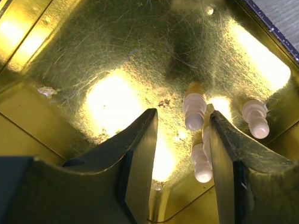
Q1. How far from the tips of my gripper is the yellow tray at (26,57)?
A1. 0.11m.

